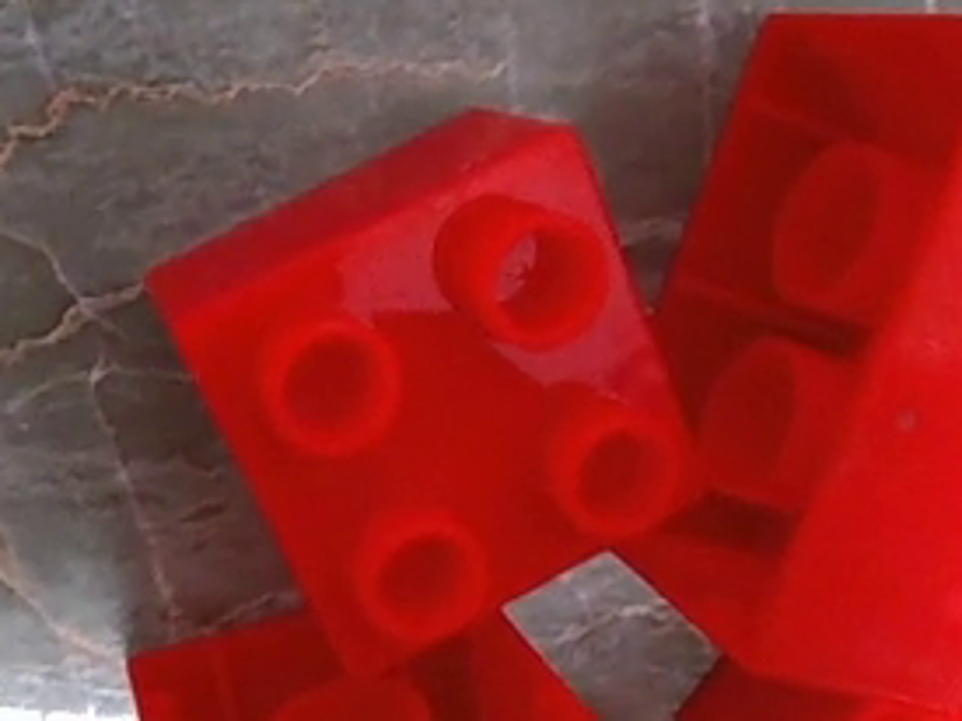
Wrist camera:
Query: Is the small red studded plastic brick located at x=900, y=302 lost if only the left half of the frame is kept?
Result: yes
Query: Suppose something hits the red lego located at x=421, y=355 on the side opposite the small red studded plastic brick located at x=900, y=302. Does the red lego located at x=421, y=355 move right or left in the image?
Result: right
